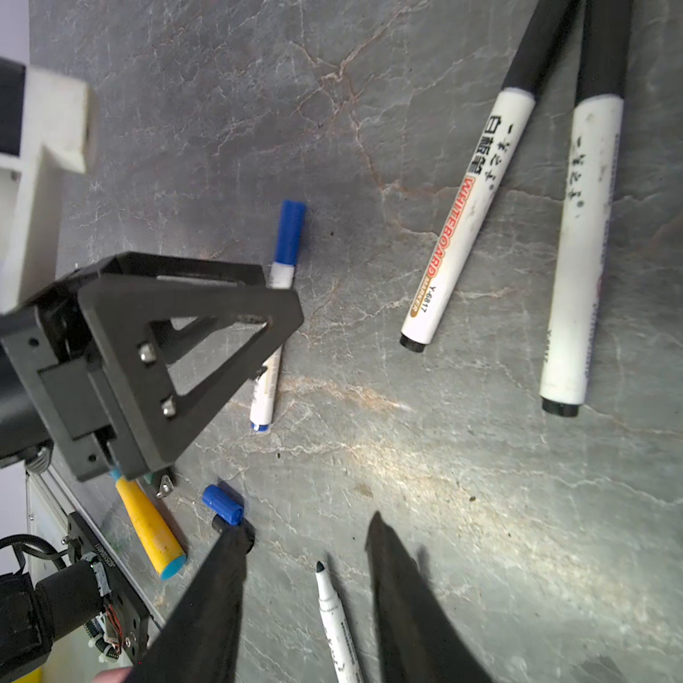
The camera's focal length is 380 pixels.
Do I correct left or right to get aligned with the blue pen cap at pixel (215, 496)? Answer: left
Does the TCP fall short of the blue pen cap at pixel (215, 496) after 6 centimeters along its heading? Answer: yep
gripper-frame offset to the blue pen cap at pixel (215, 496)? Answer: 6.7 centimeters to the left / 14.8 centimeters down / 14.4 centimeters forward
